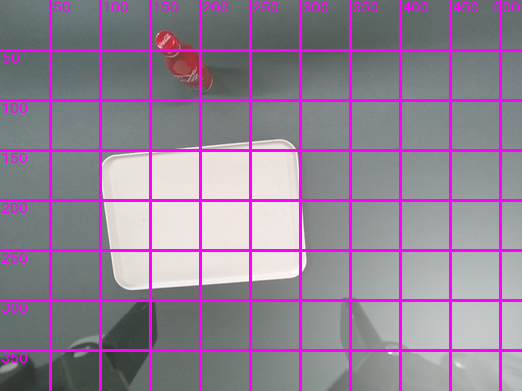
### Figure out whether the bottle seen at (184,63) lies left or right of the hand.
left

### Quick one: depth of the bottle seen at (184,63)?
455mm

